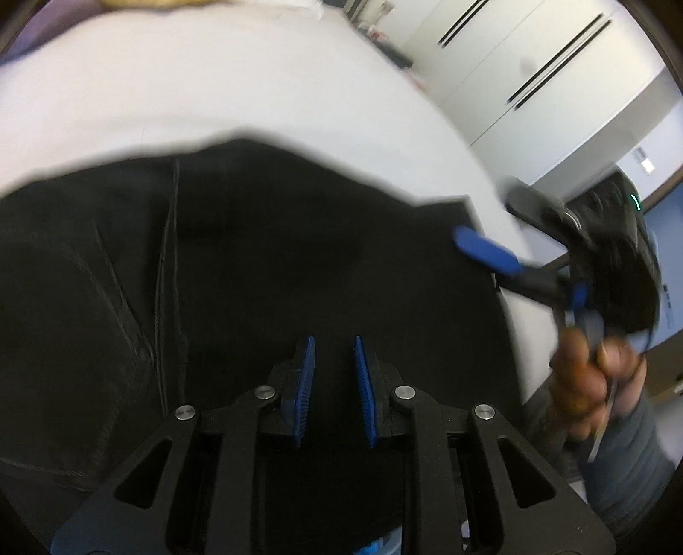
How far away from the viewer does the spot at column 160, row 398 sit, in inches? The depth is 3.8 inches.
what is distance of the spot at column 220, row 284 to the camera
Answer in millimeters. Looks like 133 millimeters.
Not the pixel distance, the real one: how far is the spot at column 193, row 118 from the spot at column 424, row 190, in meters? Around 0.293 meters, point to point.
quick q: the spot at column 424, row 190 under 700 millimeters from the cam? Yes
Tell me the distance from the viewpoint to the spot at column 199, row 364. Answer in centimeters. The camera is 10.9 centimeters from the spot at column 199, row 364.
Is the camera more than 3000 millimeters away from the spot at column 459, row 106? No
